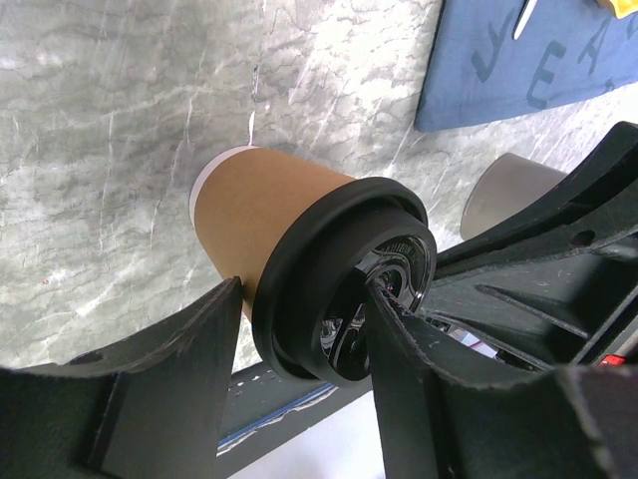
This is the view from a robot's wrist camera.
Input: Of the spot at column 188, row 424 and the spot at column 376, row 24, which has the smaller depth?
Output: It's the spot at column 188, row 424.
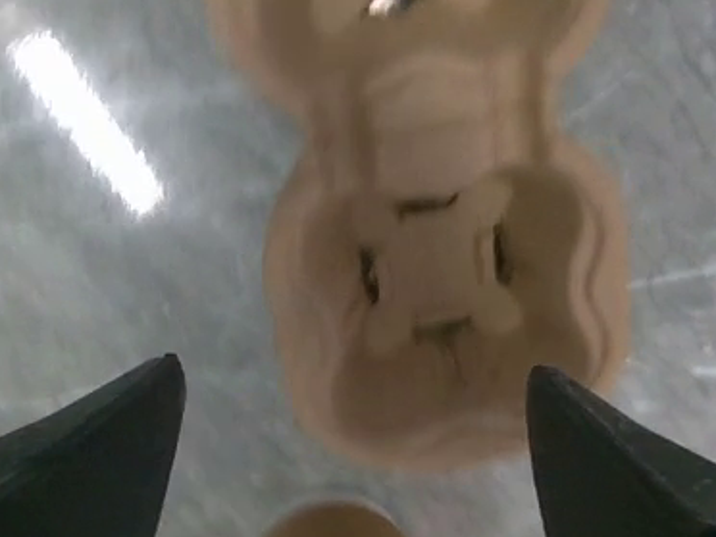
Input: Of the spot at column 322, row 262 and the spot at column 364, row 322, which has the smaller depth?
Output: It's the spot at column 322, row 262.
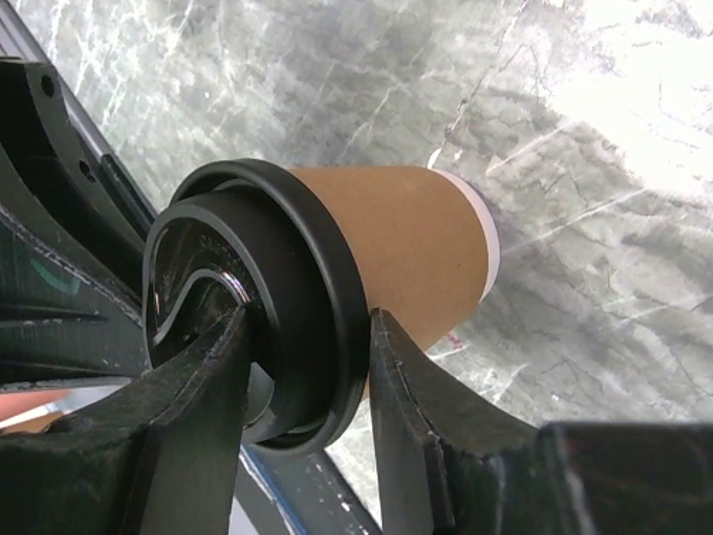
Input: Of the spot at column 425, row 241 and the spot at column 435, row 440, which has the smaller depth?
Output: It's the spot at column 435, row 440.
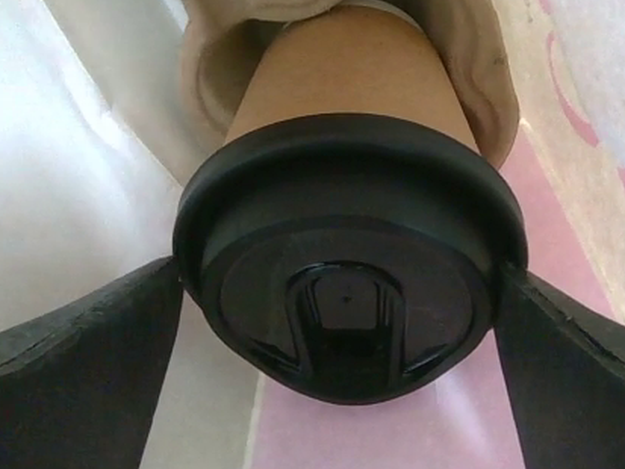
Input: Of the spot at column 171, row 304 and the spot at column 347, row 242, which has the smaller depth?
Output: It's the spot at column 347, row 242.
